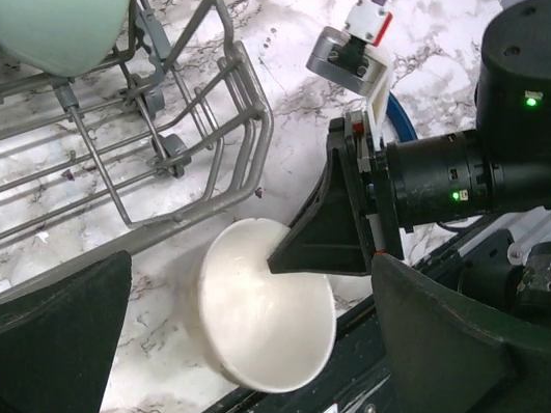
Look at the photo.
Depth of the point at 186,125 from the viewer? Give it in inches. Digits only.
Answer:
13.2
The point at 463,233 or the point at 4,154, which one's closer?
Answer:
point at 4,154
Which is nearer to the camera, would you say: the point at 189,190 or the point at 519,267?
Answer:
point at 189,190
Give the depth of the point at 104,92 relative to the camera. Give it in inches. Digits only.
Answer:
12.1
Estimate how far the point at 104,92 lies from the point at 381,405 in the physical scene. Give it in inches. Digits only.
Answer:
14.9
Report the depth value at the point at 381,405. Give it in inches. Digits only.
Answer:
15.7
